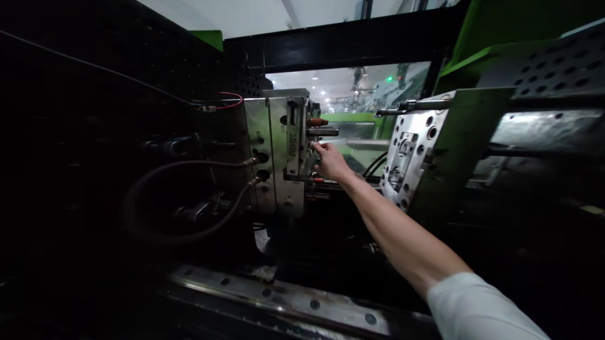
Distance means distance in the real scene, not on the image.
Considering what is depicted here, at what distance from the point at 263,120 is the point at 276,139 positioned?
0.052m

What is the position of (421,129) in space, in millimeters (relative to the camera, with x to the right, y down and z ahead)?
(223, -101, 321)

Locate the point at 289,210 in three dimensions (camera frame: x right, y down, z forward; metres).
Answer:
(-0.033, 0.137, 0.411)

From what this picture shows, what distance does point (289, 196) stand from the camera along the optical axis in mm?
383

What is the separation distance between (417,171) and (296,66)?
3.310ft

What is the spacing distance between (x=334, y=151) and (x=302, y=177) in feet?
0.345

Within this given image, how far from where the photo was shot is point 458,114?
0.812 feet

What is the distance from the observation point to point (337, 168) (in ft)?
1.109

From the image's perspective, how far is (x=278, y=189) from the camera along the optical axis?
381 mm

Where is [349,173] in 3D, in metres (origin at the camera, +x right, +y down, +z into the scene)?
(0.093, 0.010, 0.331)

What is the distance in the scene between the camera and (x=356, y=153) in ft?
5.209

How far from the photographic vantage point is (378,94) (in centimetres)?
300.9

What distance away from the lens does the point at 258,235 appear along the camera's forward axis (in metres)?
1.842

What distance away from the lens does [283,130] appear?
31.0 centimetres

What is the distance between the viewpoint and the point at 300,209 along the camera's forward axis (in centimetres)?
39.0

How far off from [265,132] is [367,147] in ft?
3.509
